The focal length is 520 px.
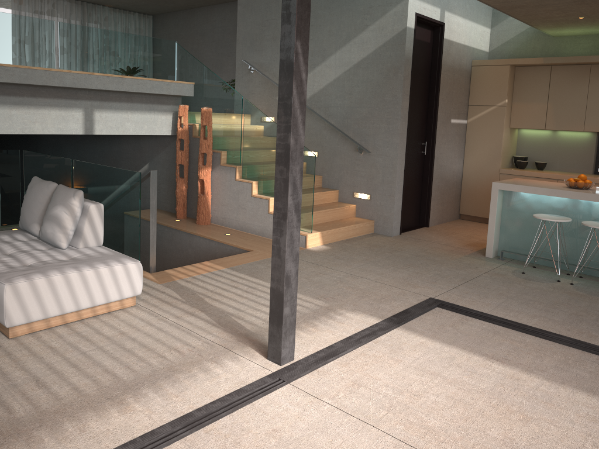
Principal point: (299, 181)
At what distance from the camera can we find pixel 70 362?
3149mm

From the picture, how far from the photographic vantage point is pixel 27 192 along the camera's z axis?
4.71 metres

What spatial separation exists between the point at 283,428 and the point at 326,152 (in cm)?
535

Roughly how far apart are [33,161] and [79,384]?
13.8 ft

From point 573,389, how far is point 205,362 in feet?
7.41

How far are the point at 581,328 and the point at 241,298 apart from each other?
2727 millimetres

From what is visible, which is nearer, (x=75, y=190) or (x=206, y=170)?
(x=75, y=190)

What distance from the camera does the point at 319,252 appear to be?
6009 millimetres

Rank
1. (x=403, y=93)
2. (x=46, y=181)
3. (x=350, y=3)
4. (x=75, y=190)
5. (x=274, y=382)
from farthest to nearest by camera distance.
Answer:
(x=350, y=3) > (x=403, y=93) > (x=46, y=181) > (x=75, y=190) > (x=274, y=382)

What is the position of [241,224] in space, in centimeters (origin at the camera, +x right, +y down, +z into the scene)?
(-77, 58, 690)

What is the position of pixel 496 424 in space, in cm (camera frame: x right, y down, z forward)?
(104, 129, 273)

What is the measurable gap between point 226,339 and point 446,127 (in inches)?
212

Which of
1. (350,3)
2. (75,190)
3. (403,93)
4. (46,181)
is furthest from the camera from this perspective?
(350,3)

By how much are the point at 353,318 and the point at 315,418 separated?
138cm

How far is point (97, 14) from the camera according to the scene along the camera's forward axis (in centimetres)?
1382

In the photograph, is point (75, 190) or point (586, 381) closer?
point (586, 381)

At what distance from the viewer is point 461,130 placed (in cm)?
821

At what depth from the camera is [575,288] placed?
508 cm

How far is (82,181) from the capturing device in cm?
548

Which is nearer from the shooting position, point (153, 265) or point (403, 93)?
point (153, 265)

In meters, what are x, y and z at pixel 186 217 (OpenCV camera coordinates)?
(-1.66, 0.54, 7.62)

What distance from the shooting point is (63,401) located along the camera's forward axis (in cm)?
272

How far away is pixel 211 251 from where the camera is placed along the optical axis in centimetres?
648
